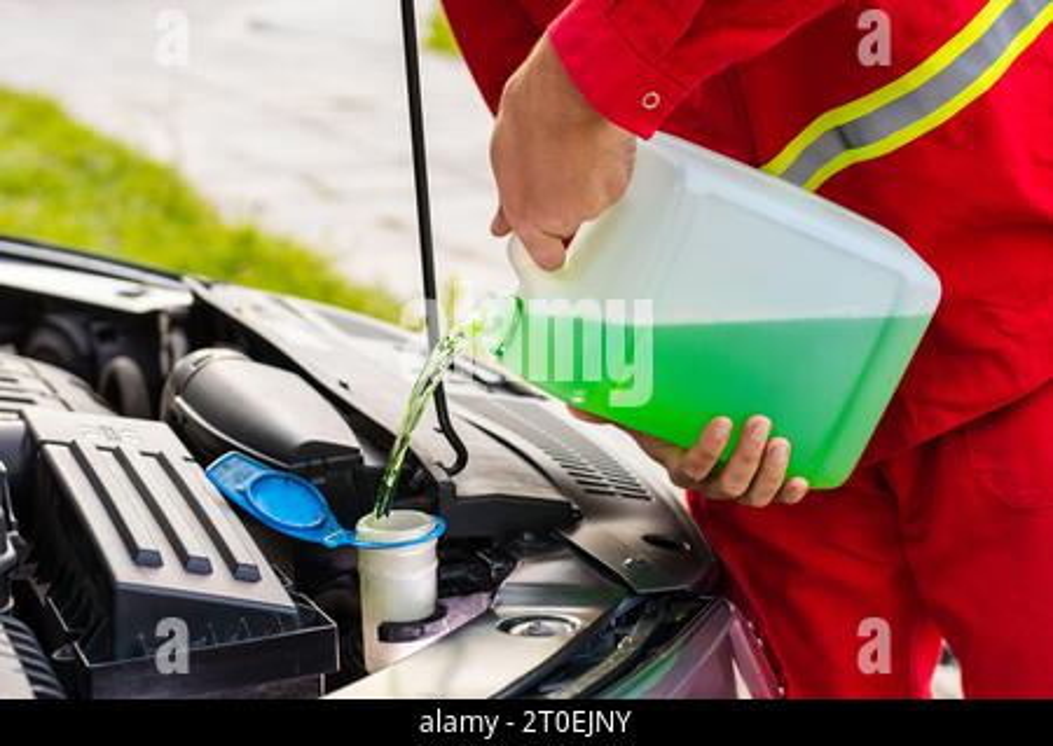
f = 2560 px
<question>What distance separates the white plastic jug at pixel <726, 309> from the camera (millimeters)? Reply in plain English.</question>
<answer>In camera coordinates, the white plastic jug at pixel <726, 309> has a depth of 1618 mm.</answer>
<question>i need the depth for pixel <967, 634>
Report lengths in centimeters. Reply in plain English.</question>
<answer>Pixel <967, 634> has a depth from the camera of 175.9 cm.</answer>
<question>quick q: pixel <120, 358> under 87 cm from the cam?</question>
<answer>nope</answer>
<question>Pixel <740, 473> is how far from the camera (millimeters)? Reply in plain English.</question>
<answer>The z-distance from the camera to pixel <740, 473> is 1680 mm.</answer>
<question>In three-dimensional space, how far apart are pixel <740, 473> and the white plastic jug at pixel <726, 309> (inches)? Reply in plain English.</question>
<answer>The distance separating pixel <740, 473> and the white plastic jug at pixel <726, 309> is roughly 4.9 in.</answer>
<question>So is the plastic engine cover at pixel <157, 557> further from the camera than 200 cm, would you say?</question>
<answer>nope</answer>
